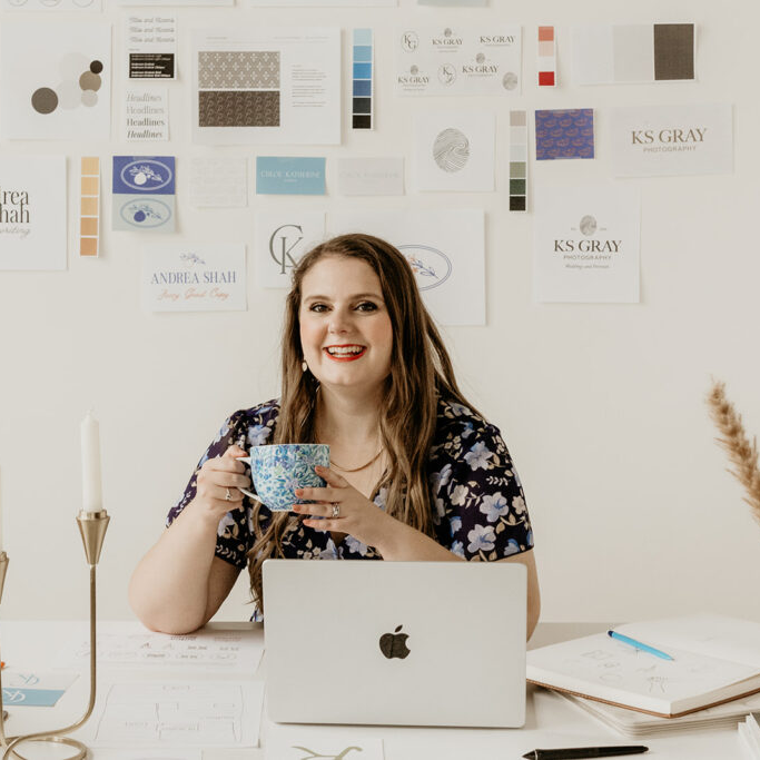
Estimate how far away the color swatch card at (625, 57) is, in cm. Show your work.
Endpoints: (571, 56), (694, 51)
True size ≈ 30.4 cm
Size in pixels = √((694 − 571)² + (56 − 51)²) = 123 px
Focal length ≈ 1030 px
Distance = focal length × true size / size in pixels = 1030 × 30.4 / 123 = 254.6 cm
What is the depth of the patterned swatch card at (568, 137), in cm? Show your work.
Endpoints: (535, 134), (594, 134)
True size ≈ 14.8 cm
Size in pixels = 594 − 535 = 59 px
Distance = focal length × true size / size in pixels = 1030 × 14.8 / 59 = 258.4 cm
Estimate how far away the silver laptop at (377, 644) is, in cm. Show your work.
Endpoints: (263, 644), (526, 644)
True size ≈ 30.6 cm
Size in pixels = 526 − 263 = 263 px
Distance = focal length × true size / size in pixels = 1030 × 30.6 / 263 = 119.8 cm
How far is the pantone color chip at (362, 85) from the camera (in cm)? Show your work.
Endpoints: (362, 28), (362, 130)
True size ≈ 25.3 cm
Size in pixels = 130 − 28 = 102 px
Distance = focal length × true size / size in pixels = 1030 × 25.3 / 102 = 255.5 cm
